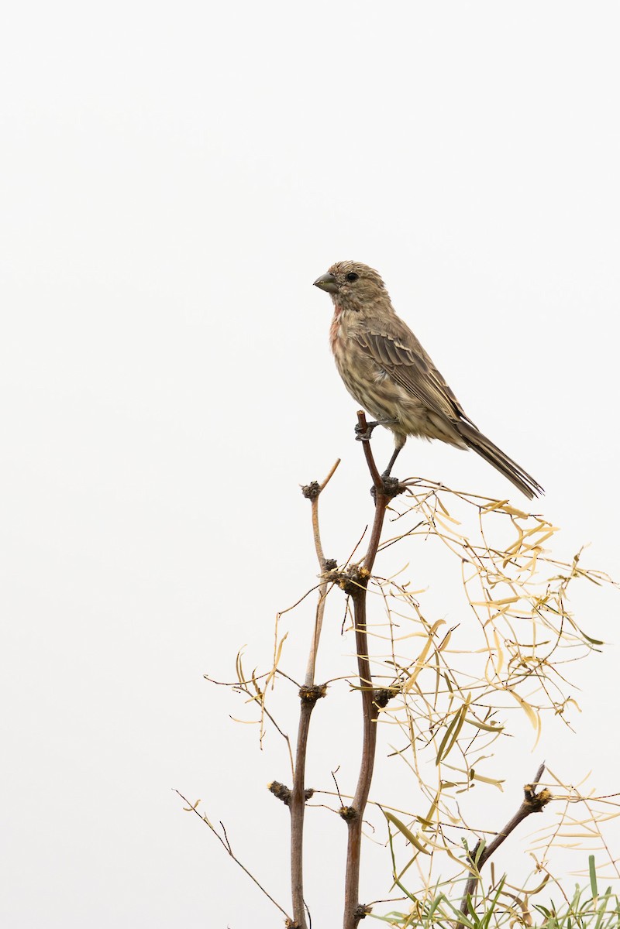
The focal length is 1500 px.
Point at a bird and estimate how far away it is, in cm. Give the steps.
Pixel: (400, 372)
Edge pixels: (320, 278), (530, 498)
Apparent size = sqrt((530 - 320)**2 + (498 - 278)**2) = 304 px
Actual size ~ 13.5 cm
Distance from the camera = focal length * actual size / apparent size = 1500 * 13.5 / 304 = 66.6 cm
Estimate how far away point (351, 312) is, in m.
0.687
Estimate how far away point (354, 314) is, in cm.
68.5
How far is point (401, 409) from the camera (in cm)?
64.7
